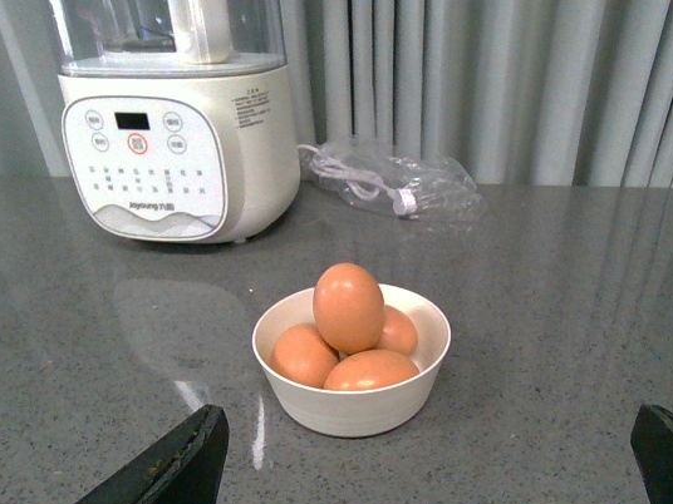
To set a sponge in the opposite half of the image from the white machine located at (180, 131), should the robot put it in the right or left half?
right

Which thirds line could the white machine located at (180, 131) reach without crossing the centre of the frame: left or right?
left

